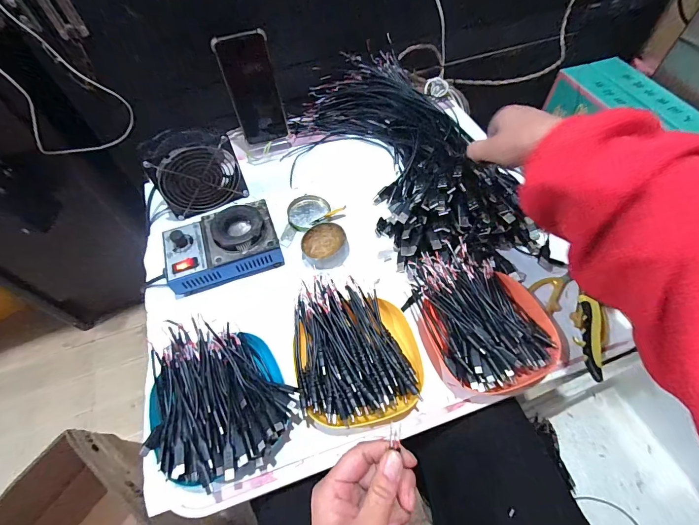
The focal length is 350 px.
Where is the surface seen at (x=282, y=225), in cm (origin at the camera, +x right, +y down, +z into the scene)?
(-10.2, -5.6, 53.6)

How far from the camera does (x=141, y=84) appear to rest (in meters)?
0.556

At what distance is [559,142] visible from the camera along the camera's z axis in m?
0.300

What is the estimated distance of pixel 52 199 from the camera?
0.678 meters

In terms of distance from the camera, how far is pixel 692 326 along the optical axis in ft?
0.859

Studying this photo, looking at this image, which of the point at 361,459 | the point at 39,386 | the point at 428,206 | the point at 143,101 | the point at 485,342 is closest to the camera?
the point at 361,459

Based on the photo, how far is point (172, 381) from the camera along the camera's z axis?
375 mm

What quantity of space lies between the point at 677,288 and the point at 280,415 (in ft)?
1.169

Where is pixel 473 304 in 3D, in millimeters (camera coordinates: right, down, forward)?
(146, 49, 415)

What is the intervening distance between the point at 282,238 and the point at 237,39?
0.296 meters

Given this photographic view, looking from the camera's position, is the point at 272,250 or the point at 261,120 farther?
the point at 261,120

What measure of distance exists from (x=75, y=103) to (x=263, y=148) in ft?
1.004

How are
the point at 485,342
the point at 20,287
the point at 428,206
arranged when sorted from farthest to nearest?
the point at 20,287 > the point at 428,206 > the point at 485,342

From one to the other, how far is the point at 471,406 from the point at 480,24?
770 mm

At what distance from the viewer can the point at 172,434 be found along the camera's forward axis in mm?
351

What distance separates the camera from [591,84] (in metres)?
0.781

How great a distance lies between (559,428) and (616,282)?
2.140 feet

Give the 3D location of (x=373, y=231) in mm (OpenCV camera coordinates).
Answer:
(36, -46, 527)

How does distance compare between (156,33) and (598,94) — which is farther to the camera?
(598,94)

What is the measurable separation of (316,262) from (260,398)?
193 mm

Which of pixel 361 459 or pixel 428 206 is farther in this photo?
pixel 428 206

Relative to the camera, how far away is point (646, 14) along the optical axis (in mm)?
758

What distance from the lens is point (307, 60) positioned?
63.4 cm
